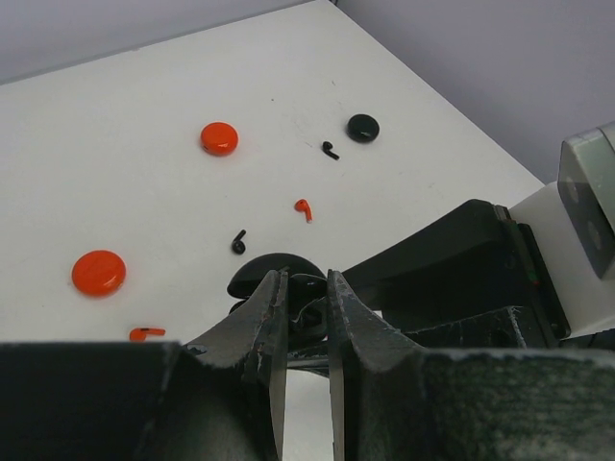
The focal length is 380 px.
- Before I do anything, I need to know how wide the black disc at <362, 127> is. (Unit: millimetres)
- Just about 48 millimetres.
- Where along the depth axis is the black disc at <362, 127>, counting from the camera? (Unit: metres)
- Roughly 0.562 metres.
